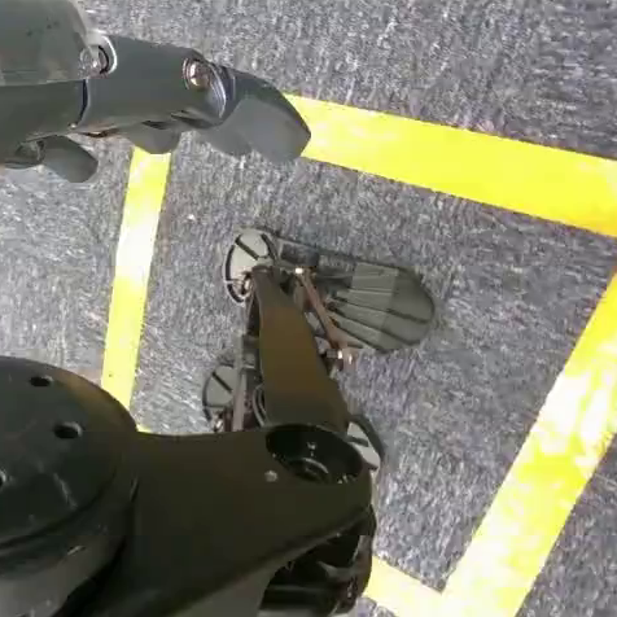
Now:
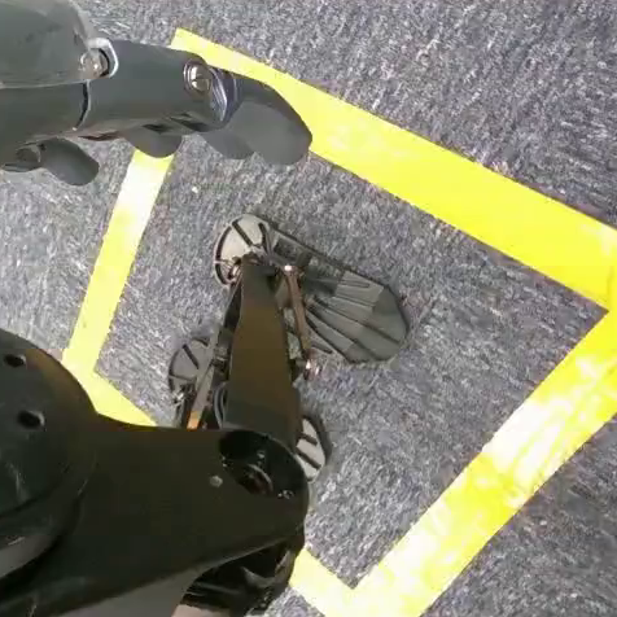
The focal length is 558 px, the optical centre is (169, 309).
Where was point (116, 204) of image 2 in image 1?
[117, 248]
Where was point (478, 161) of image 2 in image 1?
[462, 126]
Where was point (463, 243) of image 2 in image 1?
[467, 209]
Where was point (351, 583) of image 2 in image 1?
[438, 586]
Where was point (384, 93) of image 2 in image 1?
[355, 84]
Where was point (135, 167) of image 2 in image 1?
[130, 208]
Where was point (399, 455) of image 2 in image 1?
[456, 438]
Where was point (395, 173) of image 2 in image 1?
[384, 156]
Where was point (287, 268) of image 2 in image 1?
[298, 271]
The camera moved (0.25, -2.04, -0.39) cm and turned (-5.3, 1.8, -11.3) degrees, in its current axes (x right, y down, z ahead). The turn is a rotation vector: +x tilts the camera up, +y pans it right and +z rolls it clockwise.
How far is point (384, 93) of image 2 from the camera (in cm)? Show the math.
In image 1: (355, 84)
Lens distortion: small
With the camera's turn undone = (355, 84) rotated by (5.3, -1.8, 11.3) degrees = (389, 66)
Parallax in y = 66 − 93 = -27 px
Pixels from centre = 66 − 309 = -243 px
Depth = (focal length × move down − pixels from centre × move ahead) ÷ parallax = (558 × (-2.04) − (-243) × (-0.39)) ÷ (-27) = (-1138.32 − 94.77) ÷ (-27) = -1233.09 ÷ (-27) = 45.7 cm
